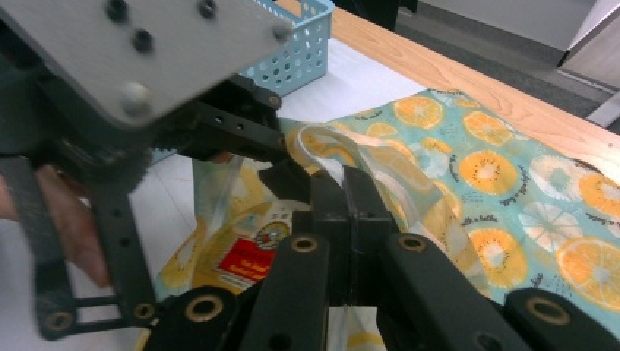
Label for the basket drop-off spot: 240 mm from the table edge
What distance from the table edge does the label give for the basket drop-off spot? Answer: The label gives 240 mm from the table edge.
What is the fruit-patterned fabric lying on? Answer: The fruit-patterned fabric is lying on a wooden table partly covered by a white sheet.
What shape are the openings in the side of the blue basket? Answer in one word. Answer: Round
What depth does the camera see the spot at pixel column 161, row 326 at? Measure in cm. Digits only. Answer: 6.4
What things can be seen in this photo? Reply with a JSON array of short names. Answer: ["black gripper", "blue plastic basket", "fruit-print fabric", "clear plastic bag", "red label", "wooden table", "white sheet", "hand"]
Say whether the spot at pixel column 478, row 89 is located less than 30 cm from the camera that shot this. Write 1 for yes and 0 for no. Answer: 0
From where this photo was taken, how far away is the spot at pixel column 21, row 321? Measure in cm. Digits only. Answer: 24.3
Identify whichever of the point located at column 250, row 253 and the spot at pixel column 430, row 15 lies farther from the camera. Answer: spot at pixel column 430, row 15
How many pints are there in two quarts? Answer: Four pints
